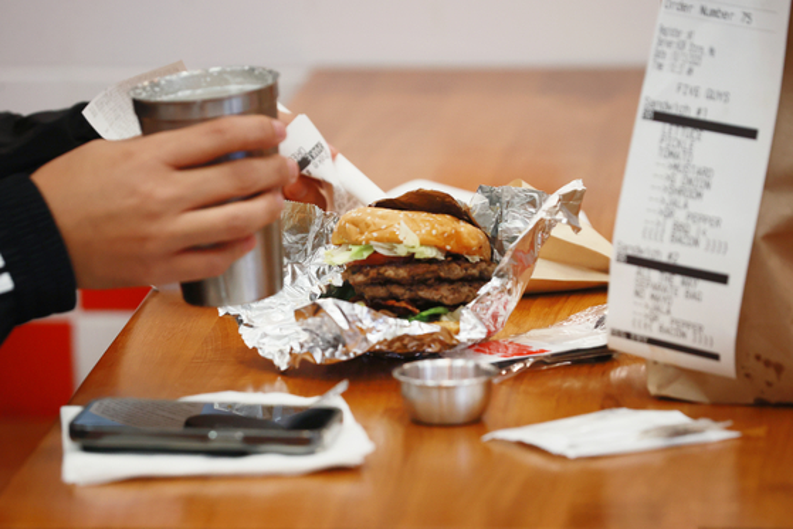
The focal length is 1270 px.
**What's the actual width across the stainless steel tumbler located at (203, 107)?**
roughly 7.3 centimeters

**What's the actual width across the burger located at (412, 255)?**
roughly 11.3 centimeters

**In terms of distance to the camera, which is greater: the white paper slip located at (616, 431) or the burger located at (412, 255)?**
the burger

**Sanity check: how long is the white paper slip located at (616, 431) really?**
roughly 13.7 centimeters

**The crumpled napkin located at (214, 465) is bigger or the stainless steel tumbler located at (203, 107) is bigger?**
the crumpled napkin

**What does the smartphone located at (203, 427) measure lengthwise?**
roughly 14.2 centimeters

